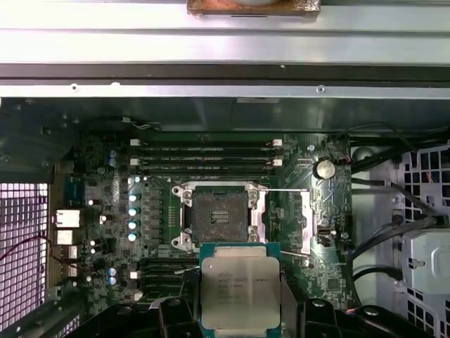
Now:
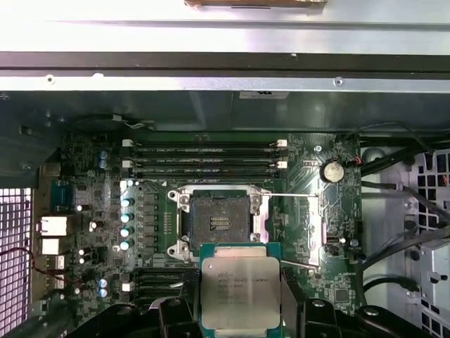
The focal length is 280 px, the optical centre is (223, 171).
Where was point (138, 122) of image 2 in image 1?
[145, 123]
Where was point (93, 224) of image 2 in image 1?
[103, 218]
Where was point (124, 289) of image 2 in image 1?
[131, 276]
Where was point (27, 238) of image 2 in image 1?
[44, 229]
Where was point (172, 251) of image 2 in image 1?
[176, 242]
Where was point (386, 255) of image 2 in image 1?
[372, 244]
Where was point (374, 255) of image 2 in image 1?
[362, 245]
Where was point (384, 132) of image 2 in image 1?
[373, 132]
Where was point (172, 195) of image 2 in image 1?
[176, 190]
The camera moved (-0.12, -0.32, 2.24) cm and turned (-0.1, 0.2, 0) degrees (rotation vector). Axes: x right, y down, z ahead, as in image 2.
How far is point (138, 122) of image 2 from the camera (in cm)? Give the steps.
Match in image 1: (145, 123)
Lens distortion: small
Without the rotation = (145, 123) rotated by (0.1, -0.2, 0) degrees = (144, 122)
Disparity in x = 144 - 138 = 6 px, too small to triangulate
Estimated depth ~ 25.7 cm
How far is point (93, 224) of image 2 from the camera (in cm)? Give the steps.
Match in image 1: (103, 218)
Lens distortion: small
Without the rotation = (103, 218) rotated by (0.1, -0.2, 0) degrees = (102, 218)
Disparity in x = 102 - 93 = 9 px, too small to triangulate
Estimated depth ~ 26.4 cm
